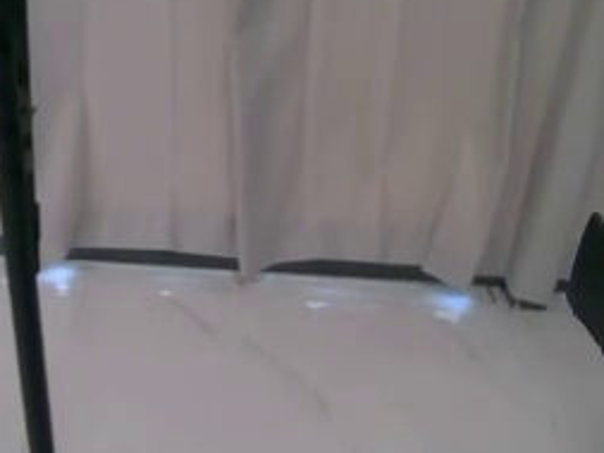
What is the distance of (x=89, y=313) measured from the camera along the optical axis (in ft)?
4.49

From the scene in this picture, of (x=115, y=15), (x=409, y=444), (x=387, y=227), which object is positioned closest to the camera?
(x=409, y=444)

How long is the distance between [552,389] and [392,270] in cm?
39.4

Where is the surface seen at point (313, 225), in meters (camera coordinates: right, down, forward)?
(0.021, 0.000, 1.563)

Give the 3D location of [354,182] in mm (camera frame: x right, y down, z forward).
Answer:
(98, -82, 1530)

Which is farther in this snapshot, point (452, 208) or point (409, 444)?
point (452, 208)

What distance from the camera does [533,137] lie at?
144.1 cm

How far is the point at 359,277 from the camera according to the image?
1.58 metres

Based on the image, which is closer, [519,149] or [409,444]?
[409,444]

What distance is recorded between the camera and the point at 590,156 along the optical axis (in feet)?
4.62

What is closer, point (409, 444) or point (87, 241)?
point (409, 444)

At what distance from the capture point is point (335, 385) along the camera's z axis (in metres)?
1.27

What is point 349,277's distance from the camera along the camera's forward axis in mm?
1576

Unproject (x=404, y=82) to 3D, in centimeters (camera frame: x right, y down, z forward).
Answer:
(18.1, -25.8, 144.3)

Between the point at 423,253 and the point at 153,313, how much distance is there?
0.55 m

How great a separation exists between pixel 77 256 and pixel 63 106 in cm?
30.3

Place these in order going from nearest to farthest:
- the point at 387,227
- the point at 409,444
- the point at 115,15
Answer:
the point at 409,444, the point at 115,15, the point at 387,227

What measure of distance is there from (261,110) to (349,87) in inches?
6.59

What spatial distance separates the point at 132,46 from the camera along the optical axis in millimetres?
1378

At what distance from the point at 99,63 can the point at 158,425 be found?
666 millimetres

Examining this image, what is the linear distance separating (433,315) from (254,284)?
13.53 inches

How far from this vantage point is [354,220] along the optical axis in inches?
61.48

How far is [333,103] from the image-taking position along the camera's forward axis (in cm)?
146.2
